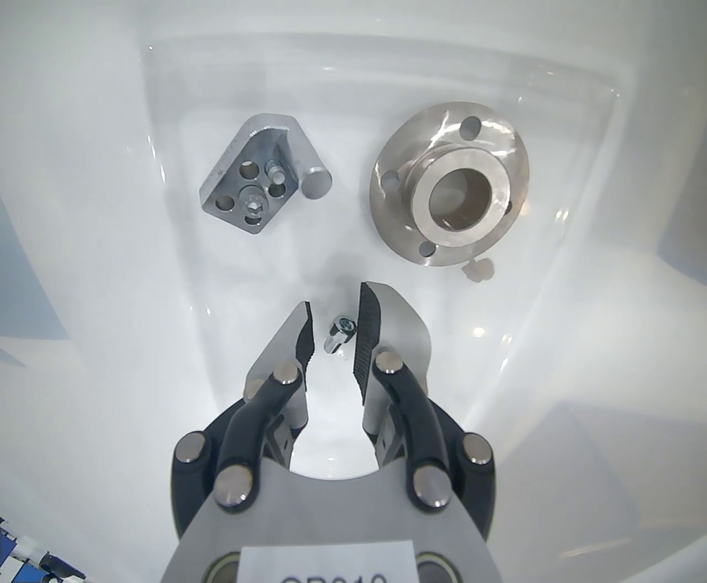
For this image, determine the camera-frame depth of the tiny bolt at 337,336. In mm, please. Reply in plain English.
138 millimetres, roughly.
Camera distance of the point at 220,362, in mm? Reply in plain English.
Somewhere near 163 millimetres.
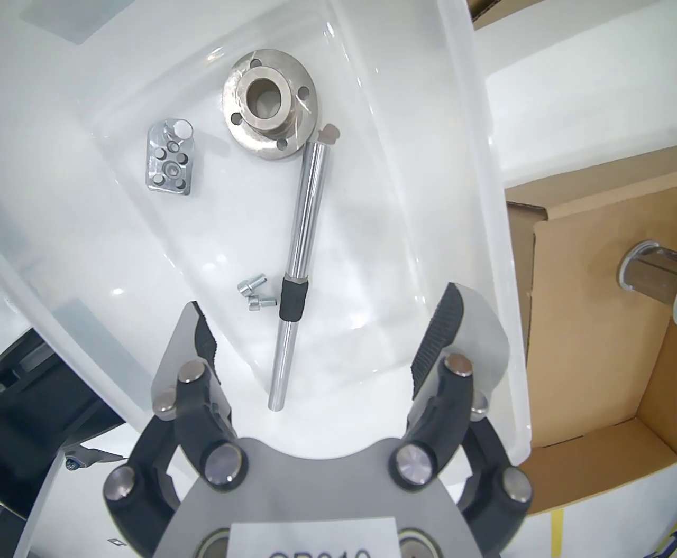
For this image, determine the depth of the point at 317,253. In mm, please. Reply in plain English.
194 millimetres, roughly.
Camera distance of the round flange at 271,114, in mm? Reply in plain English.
Somewhere near 149 millimetres.
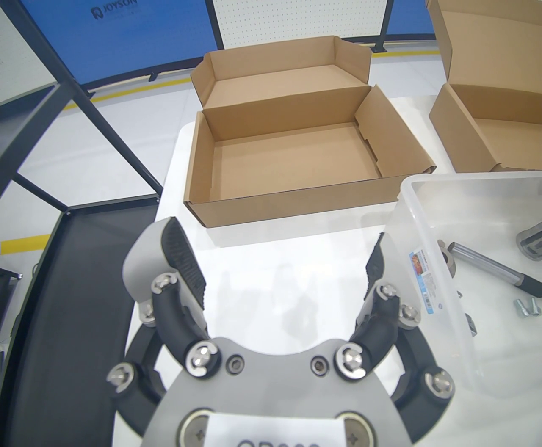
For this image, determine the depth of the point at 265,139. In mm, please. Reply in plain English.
394 millimetres, roughly.
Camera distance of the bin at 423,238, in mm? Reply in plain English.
Somewhere near 174 millimetres.
